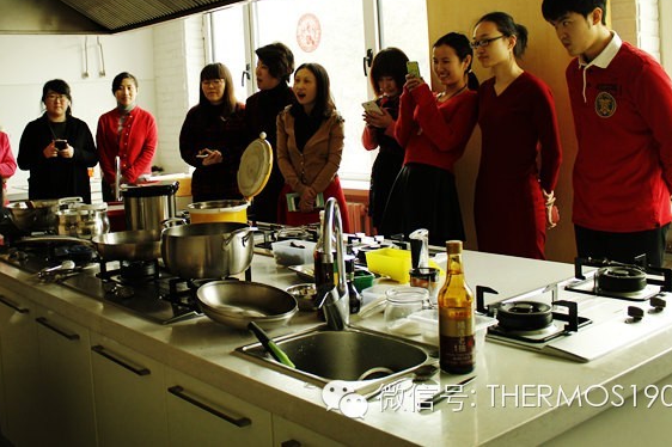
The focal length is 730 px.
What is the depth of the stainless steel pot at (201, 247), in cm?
193.3
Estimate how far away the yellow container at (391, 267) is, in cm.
206.8
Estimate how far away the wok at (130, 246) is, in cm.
219.5
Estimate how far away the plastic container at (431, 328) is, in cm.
155.9
